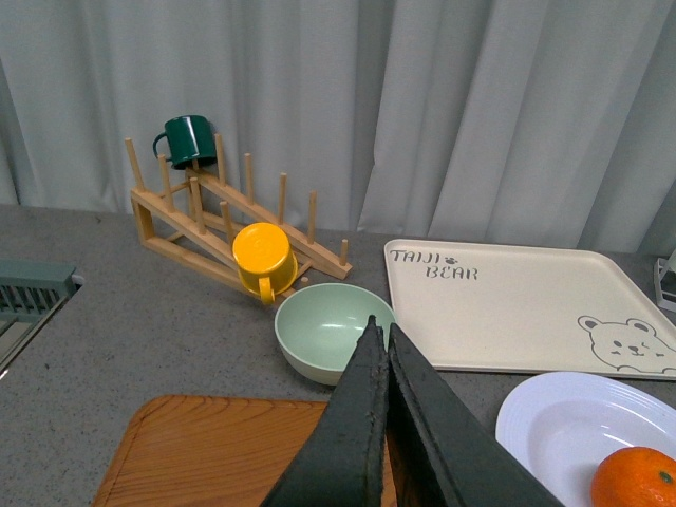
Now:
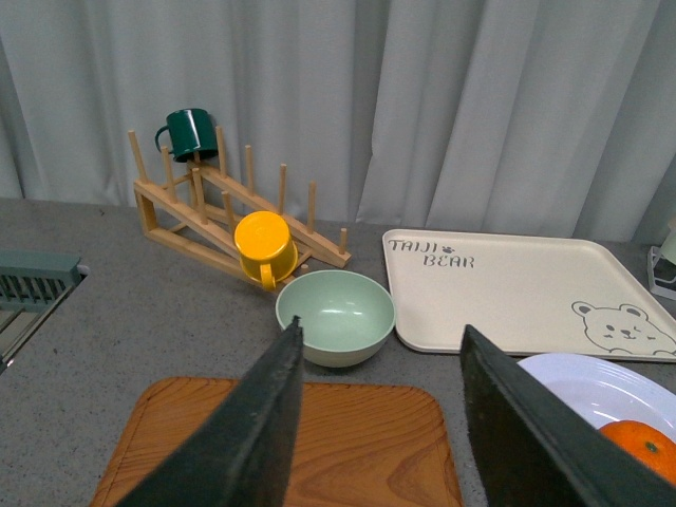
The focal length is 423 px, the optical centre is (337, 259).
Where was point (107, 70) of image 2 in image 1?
[104, 75]
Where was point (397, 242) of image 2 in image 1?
[399, 252]
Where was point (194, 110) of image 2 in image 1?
[193, 117]
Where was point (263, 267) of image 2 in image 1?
[262, 281]
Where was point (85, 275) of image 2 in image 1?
[79, 285]
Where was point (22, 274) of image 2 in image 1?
[16, 284]
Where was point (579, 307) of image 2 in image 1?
[585, 322]
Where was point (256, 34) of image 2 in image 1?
[256, 40]
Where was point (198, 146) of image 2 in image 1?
[196, 154]
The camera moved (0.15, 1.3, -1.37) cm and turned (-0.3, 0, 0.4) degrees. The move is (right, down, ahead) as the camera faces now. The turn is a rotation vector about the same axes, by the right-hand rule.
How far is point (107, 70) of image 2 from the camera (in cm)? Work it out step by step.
Same point in image 1: (104, 75)
Lens distortion: small
Without the rotation = (104, 75) rotated by (0.3, 0, -0.4) degrees = (102, 74)
Parallax in x = 102 − 107 = -5 px, too small to triangulate
Estimated depth ≈ 65.1 cm
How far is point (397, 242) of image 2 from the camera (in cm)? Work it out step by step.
Same point in image 1: (399, 252)
Lens distortion: small
Without the rotation = (399, 252) rotated by (0.3, 0, -0.4) degrees = (399, 249)
Parallax in y = 249 − 242 = 7 px, too small to triangulate
Estimated depth ≈ 72.0 cm
